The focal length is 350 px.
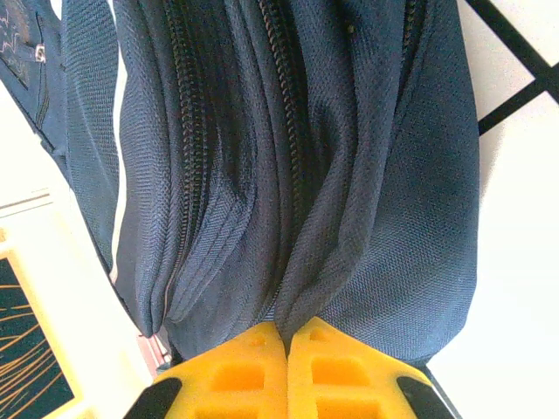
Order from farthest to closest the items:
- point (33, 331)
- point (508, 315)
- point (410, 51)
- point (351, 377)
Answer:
point (33, 331), point (508, 315), point (410, 51), point (351, 377)

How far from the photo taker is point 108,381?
0.648 metres

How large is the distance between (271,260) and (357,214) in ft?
0.098

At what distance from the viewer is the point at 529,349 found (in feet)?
0.384

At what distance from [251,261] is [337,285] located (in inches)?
1.18

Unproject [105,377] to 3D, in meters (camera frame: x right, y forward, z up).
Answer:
(-0.331, 0.649, -0.312)

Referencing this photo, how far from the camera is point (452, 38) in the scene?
9.3 cm

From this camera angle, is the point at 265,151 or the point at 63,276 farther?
the point at 63,276

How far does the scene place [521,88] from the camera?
0.094m

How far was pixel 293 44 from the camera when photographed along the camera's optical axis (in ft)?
0.290

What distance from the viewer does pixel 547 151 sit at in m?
0.095

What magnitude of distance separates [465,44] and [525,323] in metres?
0.093

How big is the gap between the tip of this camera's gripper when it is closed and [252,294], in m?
0.019

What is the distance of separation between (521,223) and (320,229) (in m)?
0.067

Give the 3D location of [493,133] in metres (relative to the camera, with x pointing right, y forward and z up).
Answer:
(0.065, 0.103, 0.024)

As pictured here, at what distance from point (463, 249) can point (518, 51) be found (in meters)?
0.056

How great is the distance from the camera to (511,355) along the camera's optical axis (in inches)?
4.83

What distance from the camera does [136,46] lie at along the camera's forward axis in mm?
87

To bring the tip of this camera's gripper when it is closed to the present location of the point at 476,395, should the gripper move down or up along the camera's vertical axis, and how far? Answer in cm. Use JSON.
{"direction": "down", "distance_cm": 4.0}

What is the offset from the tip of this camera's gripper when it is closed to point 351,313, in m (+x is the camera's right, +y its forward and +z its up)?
(0.021, 0.019, 0.002)

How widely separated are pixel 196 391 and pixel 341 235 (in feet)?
0.159

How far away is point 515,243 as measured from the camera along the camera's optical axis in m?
0.109

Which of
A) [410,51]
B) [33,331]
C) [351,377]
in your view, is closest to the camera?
[351,377]

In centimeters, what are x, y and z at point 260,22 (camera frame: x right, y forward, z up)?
(-0.5, 8.6, 4.8)

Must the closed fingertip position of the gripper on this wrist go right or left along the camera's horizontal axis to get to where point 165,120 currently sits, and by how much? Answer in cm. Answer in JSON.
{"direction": "left", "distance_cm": 3.3}

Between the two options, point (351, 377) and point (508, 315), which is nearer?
point (351, 377)

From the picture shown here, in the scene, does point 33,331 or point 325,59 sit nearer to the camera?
point 325,59
